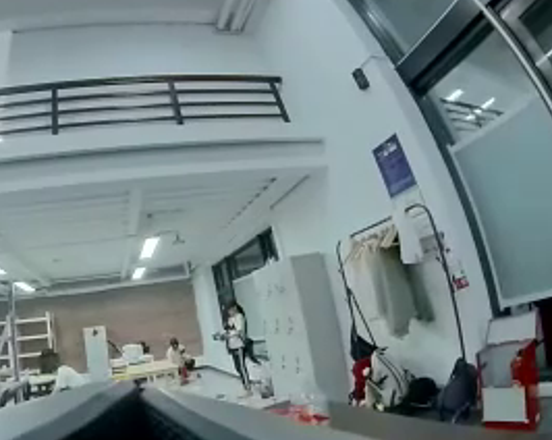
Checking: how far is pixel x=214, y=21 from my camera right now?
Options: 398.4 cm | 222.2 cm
398.4 cm
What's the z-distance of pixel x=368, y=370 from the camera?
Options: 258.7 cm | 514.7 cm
258.7 cm
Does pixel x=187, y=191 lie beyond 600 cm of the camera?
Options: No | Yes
No
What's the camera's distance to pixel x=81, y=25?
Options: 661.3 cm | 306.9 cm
306.9 cm
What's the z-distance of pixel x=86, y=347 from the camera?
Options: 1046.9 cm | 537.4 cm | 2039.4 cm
537.4 cm
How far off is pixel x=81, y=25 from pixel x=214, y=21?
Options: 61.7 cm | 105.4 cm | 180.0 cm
180.0 cm
